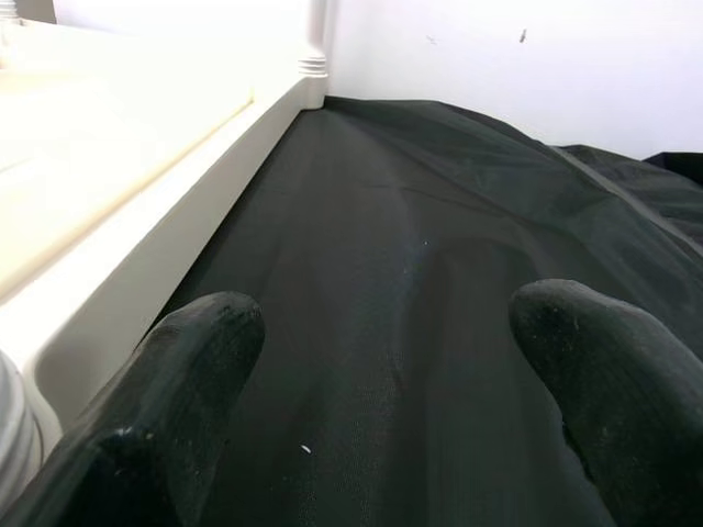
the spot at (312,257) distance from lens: 21.2 cm
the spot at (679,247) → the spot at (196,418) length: 30.2 cm
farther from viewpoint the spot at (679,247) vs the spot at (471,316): the spot at (679,247)
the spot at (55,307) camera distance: 10.9 cm
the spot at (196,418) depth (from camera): 6.9 cm
